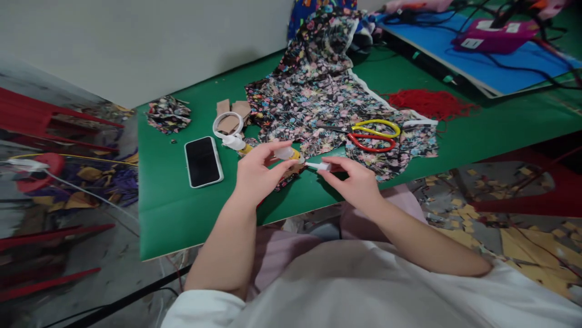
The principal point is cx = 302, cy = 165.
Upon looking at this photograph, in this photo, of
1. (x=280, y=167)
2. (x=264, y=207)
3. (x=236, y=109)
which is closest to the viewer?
(x=280, y=167)

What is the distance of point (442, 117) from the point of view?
0.277 meters

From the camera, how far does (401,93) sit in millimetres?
304

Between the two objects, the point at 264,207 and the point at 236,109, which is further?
the point at 236,109

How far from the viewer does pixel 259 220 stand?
0.893 ft

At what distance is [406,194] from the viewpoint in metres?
0.373

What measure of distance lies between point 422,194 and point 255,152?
1087 millimetres

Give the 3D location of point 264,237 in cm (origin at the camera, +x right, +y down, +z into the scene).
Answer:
(-9.0, 22.7, 33.8)

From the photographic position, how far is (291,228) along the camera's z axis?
0.920 m

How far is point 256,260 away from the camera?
285mm

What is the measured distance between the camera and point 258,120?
1.083 ft

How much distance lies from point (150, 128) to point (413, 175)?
66.7cm

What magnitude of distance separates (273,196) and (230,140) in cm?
16.1

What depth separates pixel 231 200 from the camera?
19.5cm

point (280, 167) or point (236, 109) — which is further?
point (236, 109)

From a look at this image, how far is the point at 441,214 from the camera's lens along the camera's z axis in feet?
2.728

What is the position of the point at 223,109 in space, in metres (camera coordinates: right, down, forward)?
(-0.204, -0.187, 0.367)

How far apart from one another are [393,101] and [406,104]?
0.093 feet

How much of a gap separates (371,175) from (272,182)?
0.471 feet

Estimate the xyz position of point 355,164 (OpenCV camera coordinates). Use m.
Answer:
(0.076, 0.000, 0.204)

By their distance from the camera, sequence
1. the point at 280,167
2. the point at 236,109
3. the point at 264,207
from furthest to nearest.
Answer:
the point at 236,109 > the point at 264,207 > the point at 280,167

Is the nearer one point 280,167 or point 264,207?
point 280,167

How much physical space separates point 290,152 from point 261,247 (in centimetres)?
28.6
